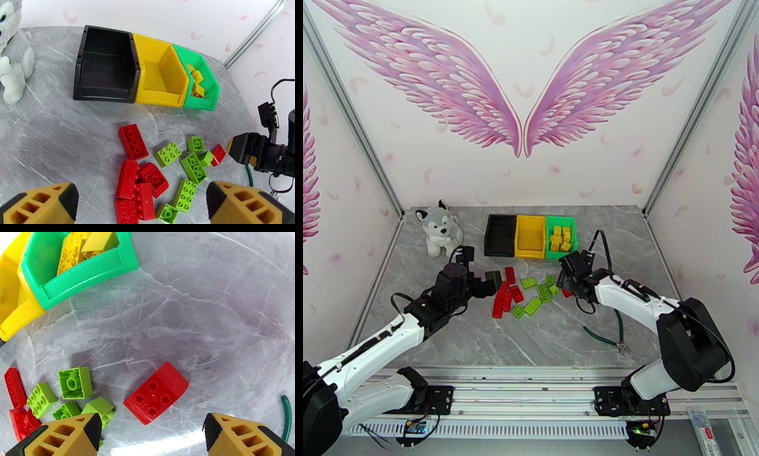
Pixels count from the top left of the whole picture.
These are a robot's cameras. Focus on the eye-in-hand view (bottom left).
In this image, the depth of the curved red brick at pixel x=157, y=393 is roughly 13 cm.
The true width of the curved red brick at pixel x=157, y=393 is 3 cm.
